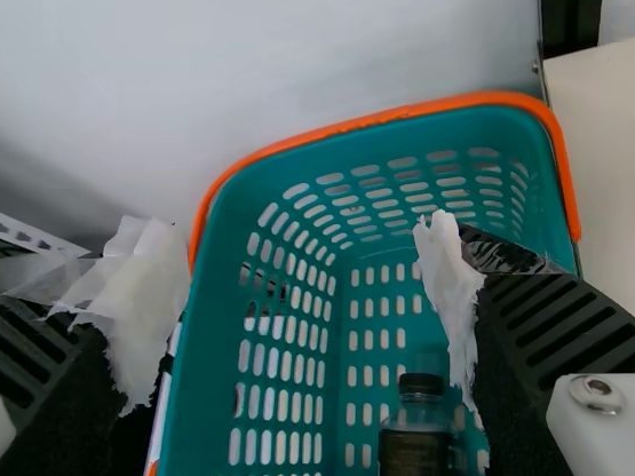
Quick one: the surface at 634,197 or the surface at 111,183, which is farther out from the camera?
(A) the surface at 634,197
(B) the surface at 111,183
B
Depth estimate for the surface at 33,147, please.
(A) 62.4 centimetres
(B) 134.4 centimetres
A
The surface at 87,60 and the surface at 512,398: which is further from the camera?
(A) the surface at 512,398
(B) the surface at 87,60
B
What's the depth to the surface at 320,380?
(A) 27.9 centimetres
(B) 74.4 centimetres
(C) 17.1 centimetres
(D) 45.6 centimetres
D
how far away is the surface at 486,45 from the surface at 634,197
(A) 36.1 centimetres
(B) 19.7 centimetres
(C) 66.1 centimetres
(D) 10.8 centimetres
B
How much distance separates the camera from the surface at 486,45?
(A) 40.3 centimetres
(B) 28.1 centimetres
A
